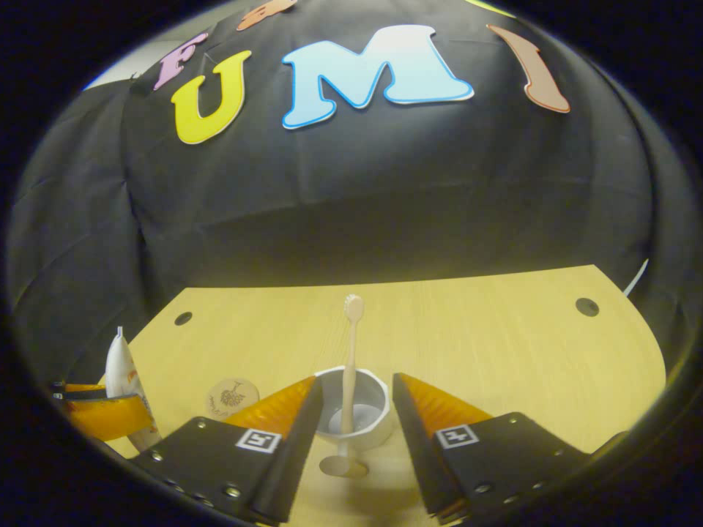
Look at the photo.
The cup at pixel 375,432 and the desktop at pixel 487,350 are 207 millimetres apart.
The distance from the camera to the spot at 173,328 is 425 millimetres.
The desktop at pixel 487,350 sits 260 millimetres from the camera.
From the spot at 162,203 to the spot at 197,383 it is 614 millimetres.
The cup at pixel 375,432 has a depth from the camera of 137 millimetres.
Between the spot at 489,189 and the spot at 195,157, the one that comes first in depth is the spot at 489,189.
